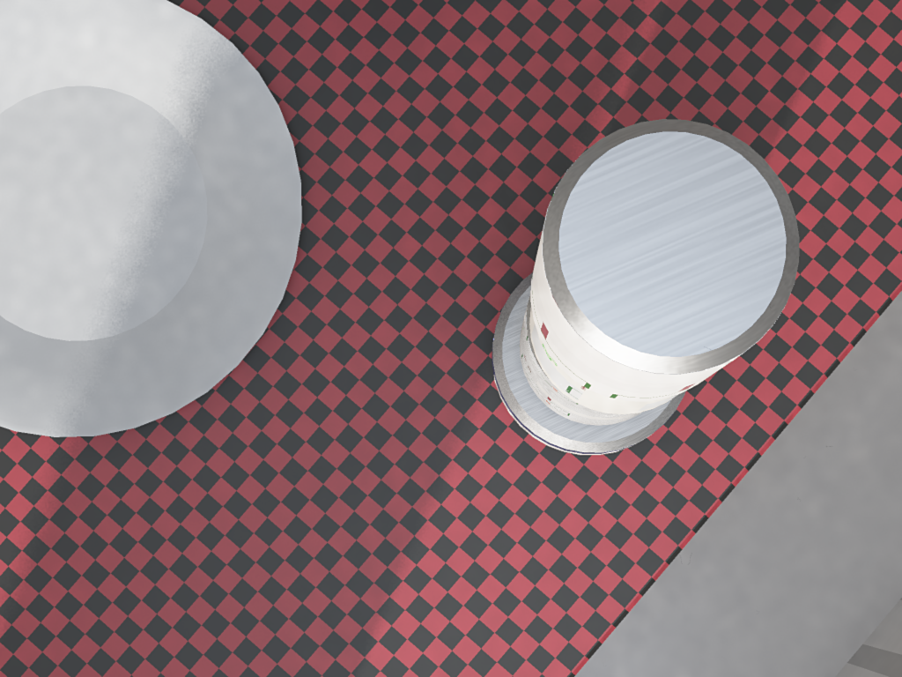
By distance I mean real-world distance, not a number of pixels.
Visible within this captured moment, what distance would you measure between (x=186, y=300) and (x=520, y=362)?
15.0 centimetres

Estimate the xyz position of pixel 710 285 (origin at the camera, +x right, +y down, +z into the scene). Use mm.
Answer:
(66, -14, 560)

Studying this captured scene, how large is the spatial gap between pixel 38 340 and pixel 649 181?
46.0cm

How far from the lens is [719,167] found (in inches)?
22.16

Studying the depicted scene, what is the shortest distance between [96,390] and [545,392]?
0.21 m

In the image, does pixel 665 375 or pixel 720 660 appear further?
pixel 720 660

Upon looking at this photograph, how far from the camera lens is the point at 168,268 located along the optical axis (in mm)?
962

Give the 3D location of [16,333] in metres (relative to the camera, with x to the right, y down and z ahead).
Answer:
(-0.189, -0.002, 0.959)

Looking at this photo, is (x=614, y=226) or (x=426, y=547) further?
(x=426, y=547)

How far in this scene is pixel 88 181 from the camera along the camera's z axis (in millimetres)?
966

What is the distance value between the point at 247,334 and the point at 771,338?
0.23 meters

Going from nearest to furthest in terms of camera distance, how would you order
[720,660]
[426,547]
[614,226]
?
[614,226] < [426,547] < [720,660]

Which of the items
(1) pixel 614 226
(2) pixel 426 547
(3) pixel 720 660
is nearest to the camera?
(1) pixel 614 226

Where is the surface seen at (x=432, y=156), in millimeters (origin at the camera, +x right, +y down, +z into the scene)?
(-8, -80, 970)

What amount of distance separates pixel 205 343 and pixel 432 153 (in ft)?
0.43

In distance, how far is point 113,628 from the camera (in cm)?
95.3

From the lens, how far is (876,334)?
1.57 meters

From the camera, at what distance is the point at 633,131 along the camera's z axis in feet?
1.86

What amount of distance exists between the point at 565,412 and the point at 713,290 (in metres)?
0.34

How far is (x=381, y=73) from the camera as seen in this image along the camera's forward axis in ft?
3.19

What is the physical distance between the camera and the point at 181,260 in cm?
96.3

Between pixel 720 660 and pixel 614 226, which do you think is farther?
pixel 720 660

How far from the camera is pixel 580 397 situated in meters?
0.77
